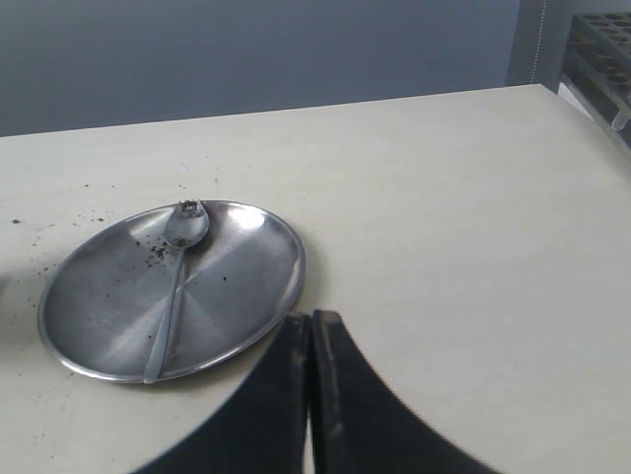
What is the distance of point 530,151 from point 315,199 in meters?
0.25

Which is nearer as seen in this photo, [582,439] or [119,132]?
[582,439]

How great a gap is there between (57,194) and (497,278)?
1.510ft

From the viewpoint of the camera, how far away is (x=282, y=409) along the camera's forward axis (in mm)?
75

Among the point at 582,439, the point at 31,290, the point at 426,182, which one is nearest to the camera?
the point at 582,439

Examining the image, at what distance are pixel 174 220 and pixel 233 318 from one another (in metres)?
0.13

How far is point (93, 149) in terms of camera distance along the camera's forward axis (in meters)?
0.63

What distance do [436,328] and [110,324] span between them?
241 millimetres

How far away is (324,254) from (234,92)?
0.52 m

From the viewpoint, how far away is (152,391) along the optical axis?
323mm

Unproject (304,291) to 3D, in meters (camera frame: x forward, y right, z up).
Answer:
(0.387, -0.008, -0.059)

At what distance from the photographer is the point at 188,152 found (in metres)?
0.60

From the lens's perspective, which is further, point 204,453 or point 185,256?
point 185,256

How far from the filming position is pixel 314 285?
1.285 ft

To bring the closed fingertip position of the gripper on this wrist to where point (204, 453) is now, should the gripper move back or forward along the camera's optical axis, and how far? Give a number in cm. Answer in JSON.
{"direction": "back", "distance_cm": 5.8}

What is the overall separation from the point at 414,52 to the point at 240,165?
1.456 ft

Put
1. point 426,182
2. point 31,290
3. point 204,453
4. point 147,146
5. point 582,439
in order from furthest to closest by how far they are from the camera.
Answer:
point 147,146
point 426,182
point 31,290
point 582,439
point 204,453

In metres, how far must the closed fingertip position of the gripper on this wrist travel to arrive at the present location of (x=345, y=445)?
0.06

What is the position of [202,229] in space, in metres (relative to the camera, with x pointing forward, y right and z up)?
(0.439, -0.101, -0.011)

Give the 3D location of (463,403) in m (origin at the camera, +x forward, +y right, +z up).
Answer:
(0.299, 0.091, -0.113)

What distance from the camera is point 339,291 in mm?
384

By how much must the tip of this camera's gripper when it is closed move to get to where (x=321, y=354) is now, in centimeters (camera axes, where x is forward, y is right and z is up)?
(-2.7, 0.2, 0.6)

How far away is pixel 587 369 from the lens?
31.2 cm

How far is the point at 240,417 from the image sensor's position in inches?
2.85

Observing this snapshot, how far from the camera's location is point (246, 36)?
801 mm

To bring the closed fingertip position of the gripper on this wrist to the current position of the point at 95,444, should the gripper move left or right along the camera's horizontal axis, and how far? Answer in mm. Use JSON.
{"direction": "left", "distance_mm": 132}

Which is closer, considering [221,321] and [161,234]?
[221,321]
